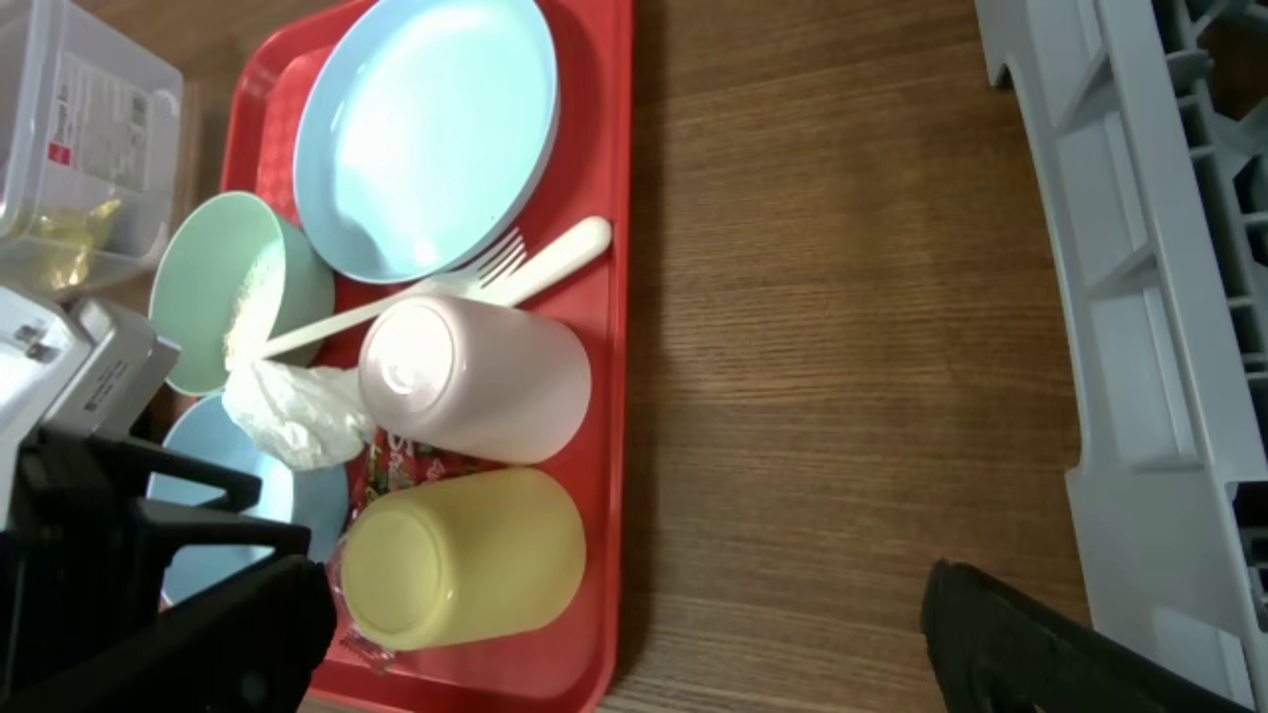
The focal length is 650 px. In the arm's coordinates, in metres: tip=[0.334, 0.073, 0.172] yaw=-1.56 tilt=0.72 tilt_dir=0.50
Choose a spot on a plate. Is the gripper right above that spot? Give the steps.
Plate: pixel (428, 121)
Spot straight below the gripper: (799, 522)
Gap right in the picture: about -0.204 m
Gap up in the picture: about 0.221 m
Picture right, in the arm's axes = (cos(yaw), sin(yaw)) = (cos(-1.56), sin(-1.56)) = (0.011, -1.000)
Picture up, in the arm's axes = (-sin(yaw), cos(yaw)) = (1.000, 0.011)
Move = gap right * picture right + gap up * picture up = -0.204 * (0.011, -1.000) + 0.221 * (1.000, 0.011) = (0.219, 0.206) m
New position = tip + move = (0.334, 0.073) + (0.219, 0.206) = (0.553, 0.279) m
Distance to move = sqrt(0.219^2 + 0.206^2) = 0.301 m
Lined up (within 0.02 m)? 0.301 >= 0.02, so no
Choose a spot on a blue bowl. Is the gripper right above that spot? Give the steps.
Blue bowl: pixel (302, 496)
Spot straight below the gripper: (799, 522)
Gap right in the picture: about -0.233 m
Gap up in the picture: about 0.007 m
Picture right, in the arm's axes = (cos(yaw), sin(yaw)) = (cos(-1.56), sin(-1.56)) = (0.011, -1.000)
Picture up, in the arm's axes = (-sin(yaw), cos(yaw)) = (1.000, 0.011)
Move = gap right * picture right + gap up * picture up = -0.233 * (0.011, -1.000) + 0.007 * (1.000, 0.011) = (0.004, 0.233) m
New position = tip + move = (0.334, 0.073) + (0.004, 0.233) = (0.338, 0.306) m
Distance to move = sqrt(0.004^2 + 0.233^2) = 0.233 m
Lined up (within 0.02 m)? 0.233 >= 0.02, so no
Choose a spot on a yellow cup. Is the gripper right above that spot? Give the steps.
Yellow cup: pixel (464, 551)
Spot straight below the gripper: (799, 522)
Gap right in the picture: about -0.107 m
Gap up in the picture: about -0.010 m
Picture right, in the arm's axes = (cos(yaw), sin(yaw)) = (cos(-1.56), sin(-1.56)) = (0.011, -1.000)
Picture up, in the arm's axes = (-sin(yaw), cos(yaw)) = (1.000, 0.011)
Move = gap right * picture right + gap up * picture up = -0.107 * (0.011, -1.000) + (-0.010) * (1.000, 0.011) = (-0.011, 0.107) m
New position = tip + move = (0.334, 0.073) + (-0.011, 0.107) = (0.323, 0.180) m
Distance to move = sqrt((-0.011)^2 + 0.107^2) = 0.108 m
Lined up (within 0.02 m)? 0.108 >= 0.02, so no
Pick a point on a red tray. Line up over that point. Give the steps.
Red tray: pixel (543, 670)
Spot straight below the gripper: (799, 522)
Gap right in the picture: about -0.117 m
Gap up in the picture: about -0.070 m
Picture right, in the arm's axes = (cos(yaw), sin(yaw)) = (cos(-1.56), sin(-1.56)) = (0.011, -1.000)
Picture up, in the arm's axes = (-sin(yaw), cos(yaw)) = (1.000, 0.011)
Move = gap right * picture right + gap up * picture up = -0.117 * (0.011, -1.000) + (-0.070) * (1.000, 0.011) = (-0.071, 0.116) m
New position = tip + move = (0.334, 0.073) + (-0.071, 0.116) = (0.263, 0.189) m
Distance to move = sqrt((-0.071)^2 + 0.116^2) = 0.136 m
Lined up already (within 0.02 m)? 0.136 >= 0.02, so no
